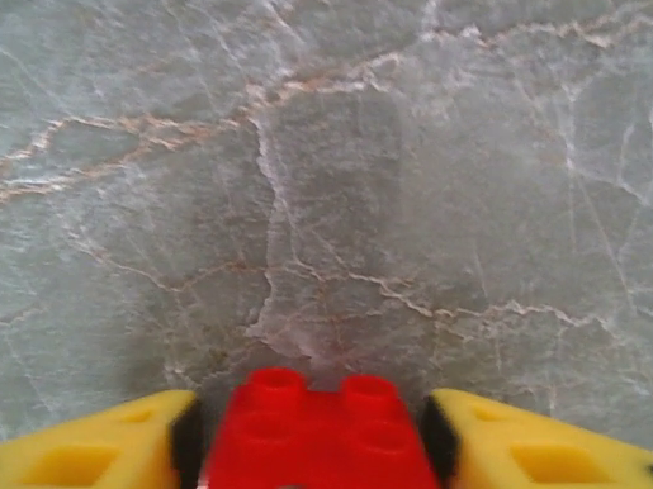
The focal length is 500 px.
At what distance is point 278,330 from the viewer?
0.303ft

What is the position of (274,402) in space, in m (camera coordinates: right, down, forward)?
(-0.008, 0.025, 0.081)

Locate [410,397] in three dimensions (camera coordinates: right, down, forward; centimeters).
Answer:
(1.6, 2.9, 9.5)

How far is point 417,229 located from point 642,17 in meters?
0.053

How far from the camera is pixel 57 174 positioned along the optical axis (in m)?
0.087

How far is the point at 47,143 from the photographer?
86 millimetres

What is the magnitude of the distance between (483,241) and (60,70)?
0.081 metres

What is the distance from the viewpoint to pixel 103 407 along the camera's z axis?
9.4 centimetres

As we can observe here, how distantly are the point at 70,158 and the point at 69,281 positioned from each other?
0.023 metres

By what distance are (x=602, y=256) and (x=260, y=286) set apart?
0.207 feet

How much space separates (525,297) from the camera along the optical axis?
9.3cm

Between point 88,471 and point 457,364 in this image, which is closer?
point 88,471

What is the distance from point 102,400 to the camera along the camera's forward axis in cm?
9.4

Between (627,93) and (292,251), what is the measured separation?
0.066m

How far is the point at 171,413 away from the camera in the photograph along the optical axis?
79 mm

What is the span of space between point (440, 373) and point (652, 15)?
0.073m

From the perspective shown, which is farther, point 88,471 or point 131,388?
point 131,388

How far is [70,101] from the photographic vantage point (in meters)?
0.085

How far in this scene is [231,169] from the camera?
0.087 meters

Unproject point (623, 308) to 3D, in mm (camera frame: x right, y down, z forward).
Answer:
(55, 12, 93)
